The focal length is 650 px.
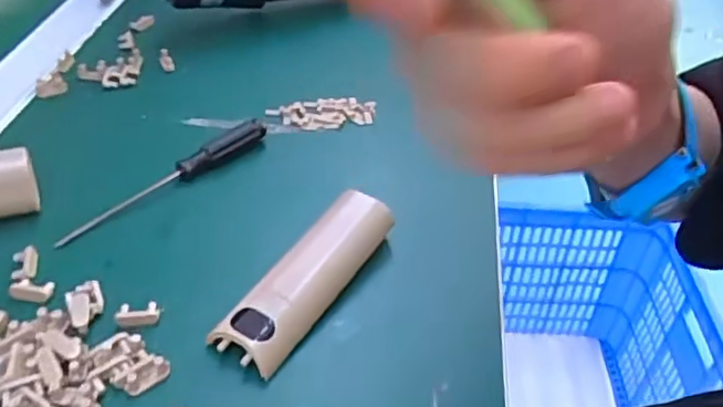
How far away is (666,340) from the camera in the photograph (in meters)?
0.948

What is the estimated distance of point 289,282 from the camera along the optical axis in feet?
0.969

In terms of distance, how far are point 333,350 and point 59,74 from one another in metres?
0.284

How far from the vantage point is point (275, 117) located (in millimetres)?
418

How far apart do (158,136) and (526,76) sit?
0.987 ft

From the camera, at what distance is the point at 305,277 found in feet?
0.974

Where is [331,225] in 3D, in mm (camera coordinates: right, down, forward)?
(-15, 10, 317)

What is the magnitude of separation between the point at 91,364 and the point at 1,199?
11.0cm

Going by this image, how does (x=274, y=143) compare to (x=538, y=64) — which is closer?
(x=538, y=64)

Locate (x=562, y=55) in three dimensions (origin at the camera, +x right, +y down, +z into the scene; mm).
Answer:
(49, -36, 159)

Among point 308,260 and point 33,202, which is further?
point 33,202

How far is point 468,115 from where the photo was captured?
6.63 inches

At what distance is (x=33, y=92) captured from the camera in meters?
0.421

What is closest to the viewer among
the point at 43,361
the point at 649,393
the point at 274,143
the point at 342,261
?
the point at 43,361

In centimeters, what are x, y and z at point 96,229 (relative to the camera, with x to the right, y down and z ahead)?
(-13.7, 1.3, 33.7)

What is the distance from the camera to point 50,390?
26.2 centimetres

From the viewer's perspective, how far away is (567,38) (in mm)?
157

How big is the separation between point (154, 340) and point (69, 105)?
0.211m

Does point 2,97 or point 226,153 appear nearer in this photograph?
point 226,153

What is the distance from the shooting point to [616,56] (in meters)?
0.200

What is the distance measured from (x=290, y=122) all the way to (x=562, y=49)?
0.896 feet

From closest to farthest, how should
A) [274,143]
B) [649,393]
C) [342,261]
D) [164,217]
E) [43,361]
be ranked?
[43,361]
[342,261]
[164,217]
[274,143]
[649,393]

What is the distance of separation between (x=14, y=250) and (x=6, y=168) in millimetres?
41
